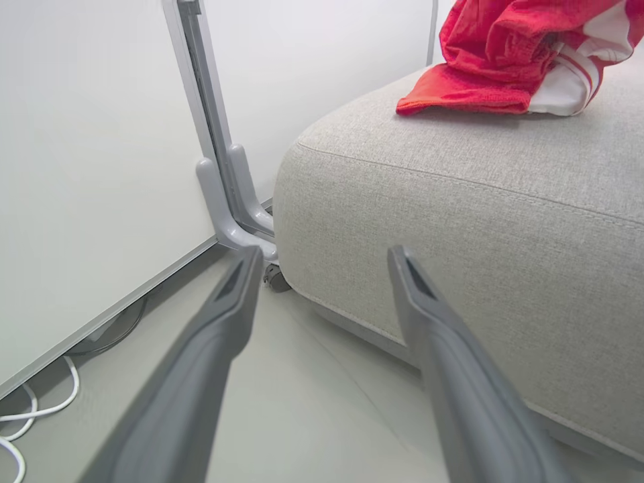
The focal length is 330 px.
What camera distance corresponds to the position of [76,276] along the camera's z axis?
0.49 metres

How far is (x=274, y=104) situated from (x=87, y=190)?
0.41m

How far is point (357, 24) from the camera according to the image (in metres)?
0.87

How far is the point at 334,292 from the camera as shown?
43.3cm

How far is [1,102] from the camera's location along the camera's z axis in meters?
0.36

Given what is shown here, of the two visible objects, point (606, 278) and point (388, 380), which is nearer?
point (606, 278)

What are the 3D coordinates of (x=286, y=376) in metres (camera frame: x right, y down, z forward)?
(-0.055, 0.210, 0.521)

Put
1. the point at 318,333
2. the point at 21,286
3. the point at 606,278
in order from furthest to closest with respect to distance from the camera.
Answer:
the point at 318,333 > the point at 21,286 > the point at 606,278

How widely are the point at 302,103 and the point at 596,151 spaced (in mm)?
654

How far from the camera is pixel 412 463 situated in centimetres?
41.0

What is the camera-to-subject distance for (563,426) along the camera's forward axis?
319 millimetres

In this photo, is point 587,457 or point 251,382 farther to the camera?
point 251,382

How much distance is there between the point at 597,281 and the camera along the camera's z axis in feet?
0.77

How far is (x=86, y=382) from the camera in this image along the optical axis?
0.54 meters

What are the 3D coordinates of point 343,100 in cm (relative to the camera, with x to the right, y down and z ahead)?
(6.3, -40.7, 93.1)

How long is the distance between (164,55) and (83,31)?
0.364 ft

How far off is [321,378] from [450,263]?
30.7 cm

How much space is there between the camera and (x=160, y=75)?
501 mm

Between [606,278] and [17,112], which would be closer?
[606,278]

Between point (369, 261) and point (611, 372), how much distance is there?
0.755ft

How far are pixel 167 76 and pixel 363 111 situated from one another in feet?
1.07

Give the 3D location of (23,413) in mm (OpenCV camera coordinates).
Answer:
(-449, 260, 495)

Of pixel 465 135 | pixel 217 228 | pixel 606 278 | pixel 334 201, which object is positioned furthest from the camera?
pixel 217 228
